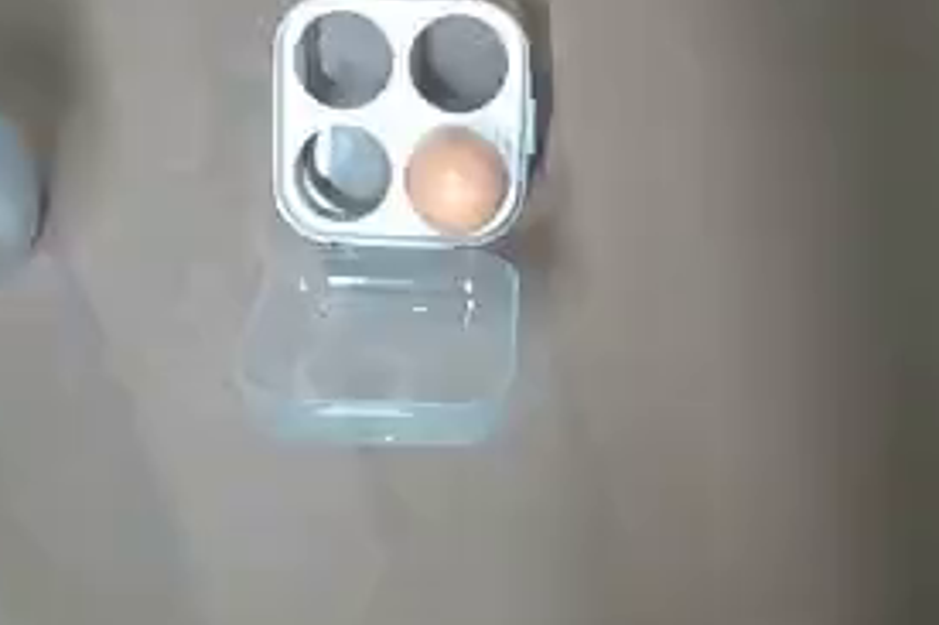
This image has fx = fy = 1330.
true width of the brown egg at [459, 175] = 4.2 centimeters
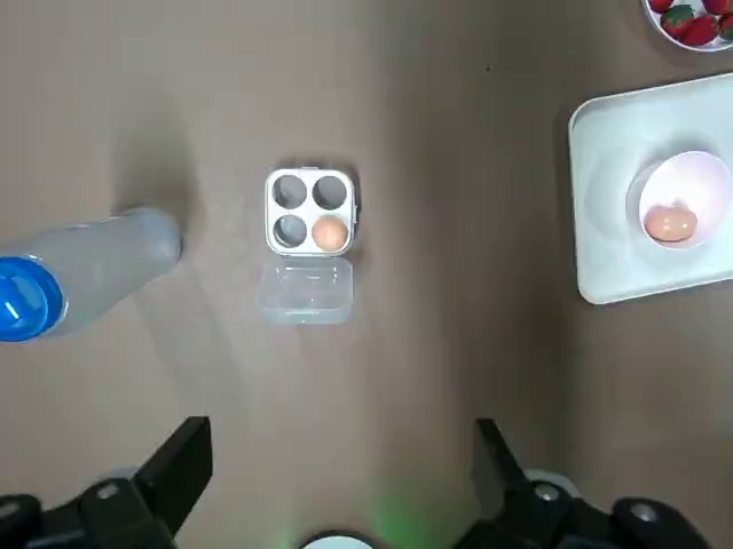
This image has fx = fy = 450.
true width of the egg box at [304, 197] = 10.7 centimeters
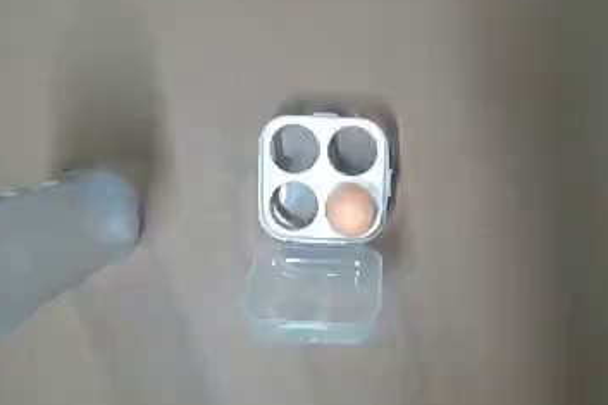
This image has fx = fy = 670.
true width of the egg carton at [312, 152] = 10.7 centimeters
